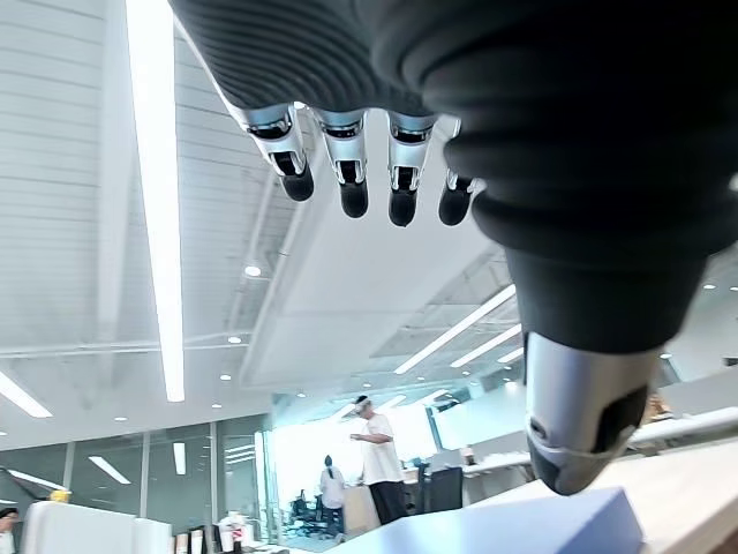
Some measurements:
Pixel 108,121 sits 147 cm from the camera.
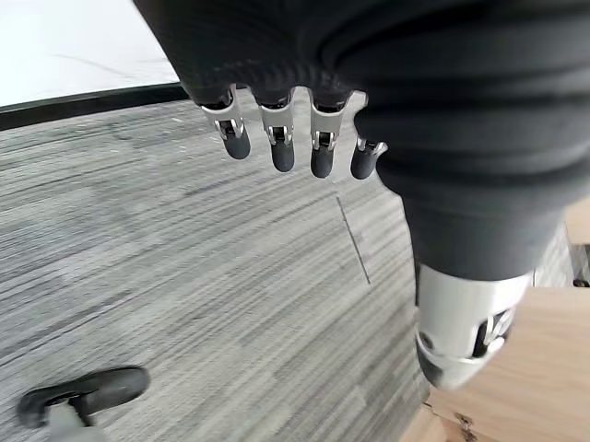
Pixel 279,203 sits 72 cm from the camera.
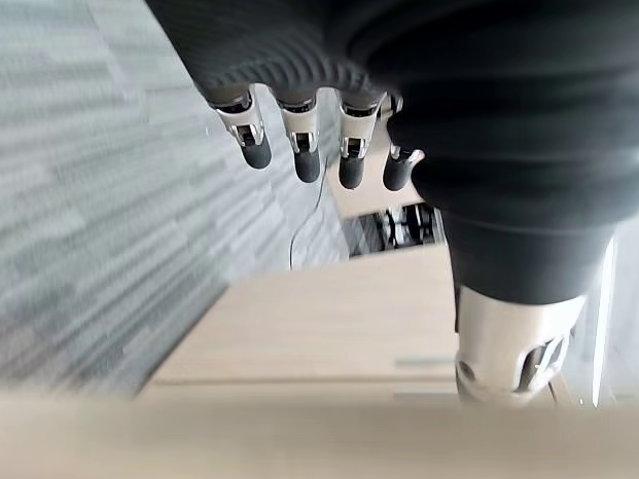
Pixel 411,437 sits 6 cm from the camera.
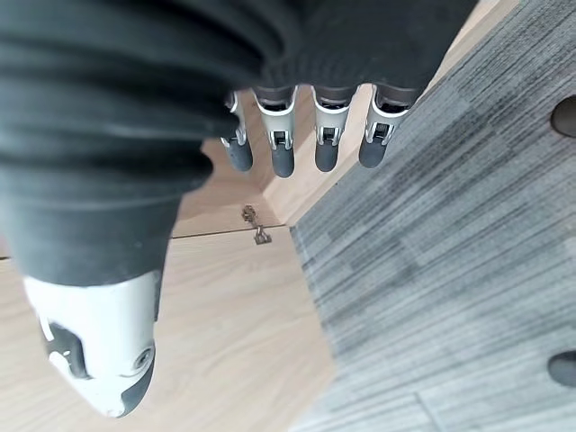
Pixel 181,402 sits 41 cm from the camera.
